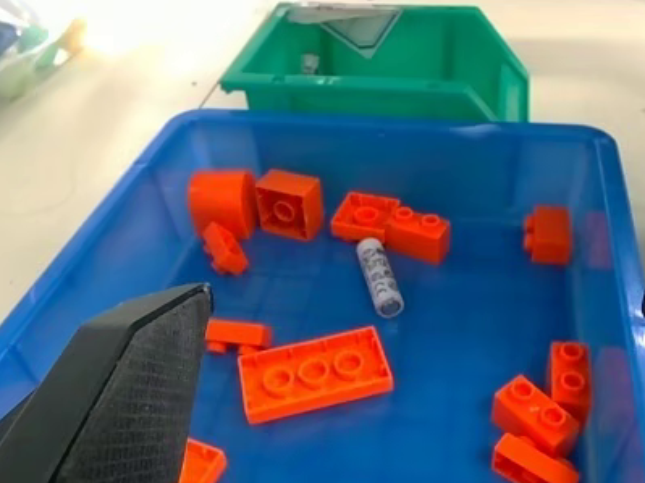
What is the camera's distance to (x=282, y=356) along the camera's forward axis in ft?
0.847

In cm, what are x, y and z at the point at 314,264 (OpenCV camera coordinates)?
(-0.3, 1.2, 31.6)

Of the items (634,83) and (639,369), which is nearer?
(639,369)

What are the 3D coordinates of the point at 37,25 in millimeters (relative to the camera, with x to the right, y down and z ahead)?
(-233, -178, 540)

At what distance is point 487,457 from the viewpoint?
22.4 centimetres

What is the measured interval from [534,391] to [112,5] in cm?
63.4

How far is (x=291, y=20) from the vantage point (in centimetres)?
42.5

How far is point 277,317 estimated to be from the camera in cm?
29.0

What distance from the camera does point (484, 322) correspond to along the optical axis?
27.6 centimetres

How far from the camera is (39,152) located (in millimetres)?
470

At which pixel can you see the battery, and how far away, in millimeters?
[382,277], 288 millimeters

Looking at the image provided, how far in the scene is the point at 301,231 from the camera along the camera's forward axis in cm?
33.1

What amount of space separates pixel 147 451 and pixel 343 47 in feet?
1.264

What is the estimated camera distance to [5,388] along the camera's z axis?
217 mm

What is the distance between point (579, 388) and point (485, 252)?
0.101m

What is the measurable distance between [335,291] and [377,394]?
64 mm

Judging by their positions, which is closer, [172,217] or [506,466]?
[506,466]

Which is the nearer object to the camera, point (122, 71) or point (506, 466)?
point (506, 466)
